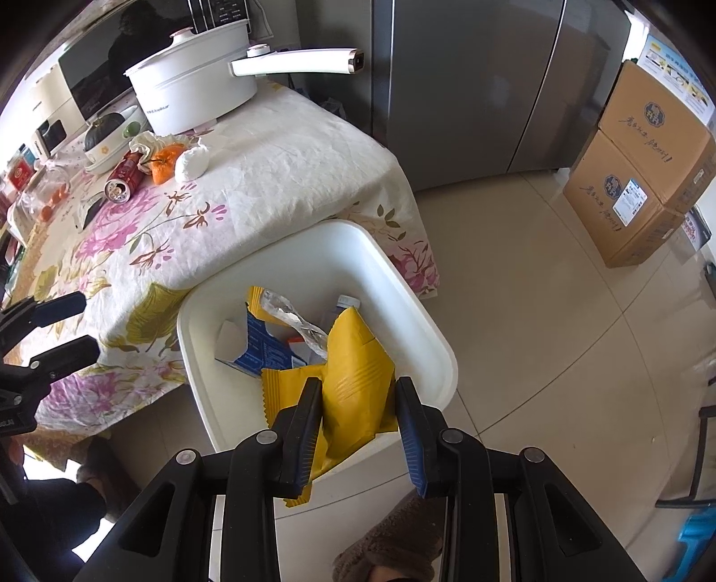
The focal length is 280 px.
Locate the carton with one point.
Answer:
(264,345)

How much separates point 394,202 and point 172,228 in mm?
240

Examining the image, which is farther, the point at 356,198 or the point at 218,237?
the point at 356,198

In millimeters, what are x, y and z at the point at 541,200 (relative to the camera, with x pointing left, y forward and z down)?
(-563, 664, -354)

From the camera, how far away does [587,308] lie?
527 mm

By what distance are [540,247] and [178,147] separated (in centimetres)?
79.4

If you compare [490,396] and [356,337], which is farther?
[490,396]

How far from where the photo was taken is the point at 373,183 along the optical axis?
0.816 ft

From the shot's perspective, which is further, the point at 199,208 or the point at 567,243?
the point at 567,243

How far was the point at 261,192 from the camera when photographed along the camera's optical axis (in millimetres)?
241

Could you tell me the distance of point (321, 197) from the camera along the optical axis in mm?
238

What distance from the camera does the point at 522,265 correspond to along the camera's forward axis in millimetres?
569

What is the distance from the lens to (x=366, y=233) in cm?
27.5

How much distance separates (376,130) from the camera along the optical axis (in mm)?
452

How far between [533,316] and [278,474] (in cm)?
60.9

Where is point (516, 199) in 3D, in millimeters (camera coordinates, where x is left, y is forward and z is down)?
(-452, 655, -334)

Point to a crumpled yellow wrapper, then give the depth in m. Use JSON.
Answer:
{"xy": [354, 376], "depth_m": 0.105}

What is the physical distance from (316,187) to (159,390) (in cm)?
35.2

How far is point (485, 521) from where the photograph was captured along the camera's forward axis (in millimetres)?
45

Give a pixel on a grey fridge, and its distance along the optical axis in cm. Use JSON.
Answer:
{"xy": [470, 90], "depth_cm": 36.2}
